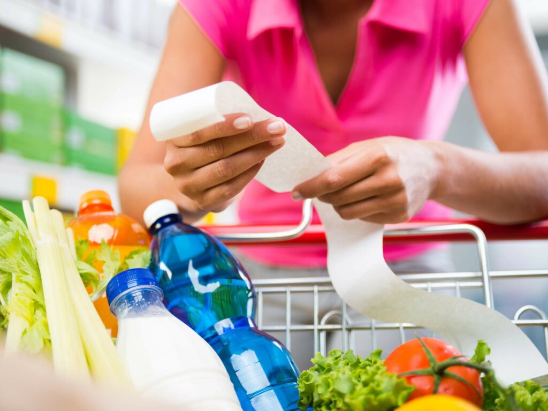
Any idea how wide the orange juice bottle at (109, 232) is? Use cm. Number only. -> 7.3
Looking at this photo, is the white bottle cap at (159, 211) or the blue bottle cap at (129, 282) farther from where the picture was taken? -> white bottle cap
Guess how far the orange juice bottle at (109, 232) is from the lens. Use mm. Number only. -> 857
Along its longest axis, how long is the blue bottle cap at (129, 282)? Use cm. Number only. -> 4.0
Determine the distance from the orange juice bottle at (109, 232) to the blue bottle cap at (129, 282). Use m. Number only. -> 0.173
